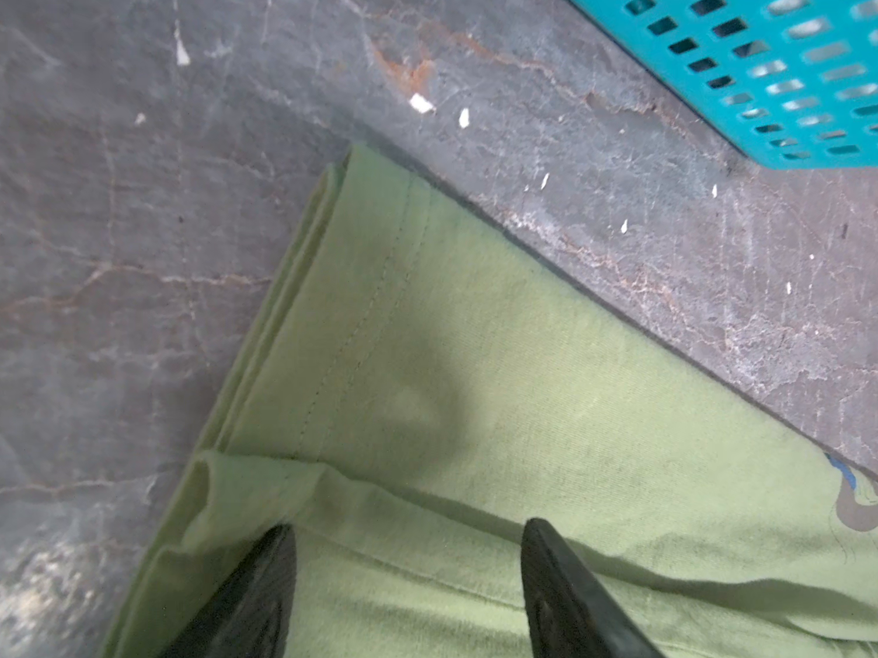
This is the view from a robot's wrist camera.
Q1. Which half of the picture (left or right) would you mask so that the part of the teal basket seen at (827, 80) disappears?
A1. Right.

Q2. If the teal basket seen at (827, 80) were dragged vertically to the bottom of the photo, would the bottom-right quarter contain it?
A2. Yes.

